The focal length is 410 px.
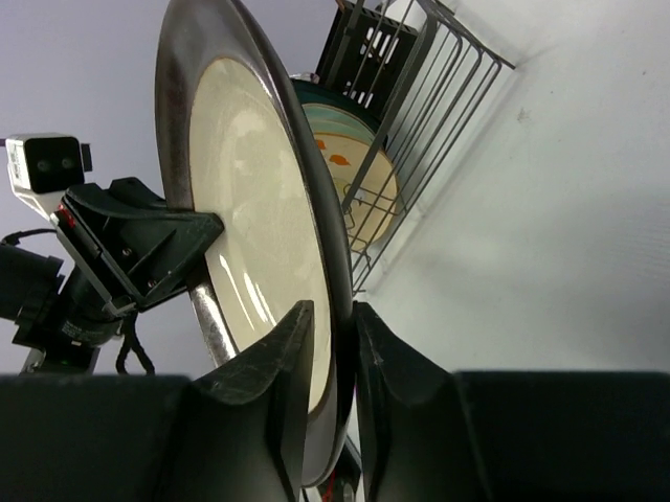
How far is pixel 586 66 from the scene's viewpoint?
322mm

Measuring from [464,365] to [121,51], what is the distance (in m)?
0.733

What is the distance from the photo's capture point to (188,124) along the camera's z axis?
24.1 cm

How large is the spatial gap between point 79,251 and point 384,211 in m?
0.362

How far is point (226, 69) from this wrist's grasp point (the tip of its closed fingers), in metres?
0.123

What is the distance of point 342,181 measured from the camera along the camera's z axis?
53.0cm

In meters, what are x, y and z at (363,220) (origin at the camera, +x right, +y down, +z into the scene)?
(0.041, -0.037, 0.526)

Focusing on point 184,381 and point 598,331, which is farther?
point 598,331

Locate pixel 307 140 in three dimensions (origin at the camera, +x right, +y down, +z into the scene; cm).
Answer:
(-0.7, -3.1, 11.7)

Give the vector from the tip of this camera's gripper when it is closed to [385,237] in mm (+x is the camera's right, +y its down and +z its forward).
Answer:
(78, -37, 443)

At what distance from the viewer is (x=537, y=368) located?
0.317 metres

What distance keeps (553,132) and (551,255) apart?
106 mm

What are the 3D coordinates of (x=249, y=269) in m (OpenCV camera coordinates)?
(-0.045, 0.011, 0.228)

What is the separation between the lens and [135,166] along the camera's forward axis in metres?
0.739

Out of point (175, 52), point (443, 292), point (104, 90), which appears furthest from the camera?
point (104, 90)

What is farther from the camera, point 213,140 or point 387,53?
point 387,53

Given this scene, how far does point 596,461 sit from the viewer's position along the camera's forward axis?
0.096 feet

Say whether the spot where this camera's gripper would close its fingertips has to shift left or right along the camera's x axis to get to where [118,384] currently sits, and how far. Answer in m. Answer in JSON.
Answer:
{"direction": "left", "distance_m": 0.018}

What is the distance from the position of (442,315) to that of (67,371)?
14.06 inches

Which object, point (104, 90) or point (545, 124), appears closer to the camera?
point (545, 124)

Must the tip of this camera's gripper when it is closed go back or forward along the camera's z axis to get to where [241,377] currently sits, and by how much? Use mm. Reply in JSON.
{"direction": "back", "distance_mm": 71}

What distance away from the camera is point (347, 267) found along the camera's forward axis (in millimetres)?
118

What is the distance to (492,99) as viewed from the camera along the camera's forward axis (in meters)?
0.424

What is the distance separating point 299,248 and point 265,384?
0.101m

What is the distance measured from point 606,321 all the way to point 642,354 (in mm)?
29

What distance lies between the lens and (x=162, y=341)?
31.68 inches

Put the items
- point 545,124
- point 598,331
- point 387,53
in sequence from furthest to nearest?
point 387,53 > point 545,124 > point 598,331
